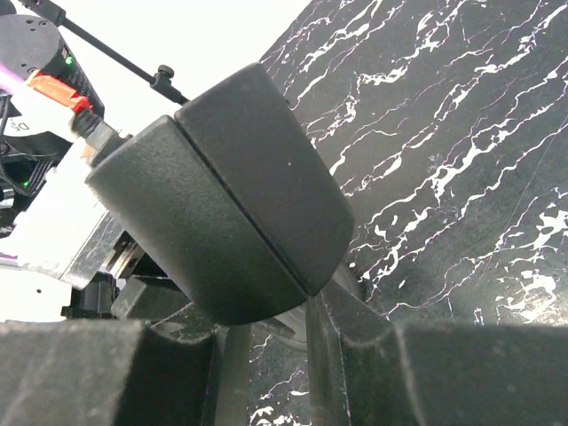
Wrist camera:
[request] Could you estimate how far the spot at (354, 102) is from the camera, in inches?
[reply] About 18.1 in.
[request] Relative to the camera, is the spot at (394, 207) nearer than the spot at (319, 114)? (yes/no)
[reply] Yes.
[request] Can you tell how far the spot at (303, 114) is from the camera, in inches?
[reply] About 20.0 in.
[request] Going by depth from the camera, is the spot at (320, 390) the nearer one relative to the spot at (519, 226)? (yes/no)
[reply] Yes.
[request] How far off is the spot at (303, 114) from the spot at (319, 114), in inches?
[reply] About 1.2 in.
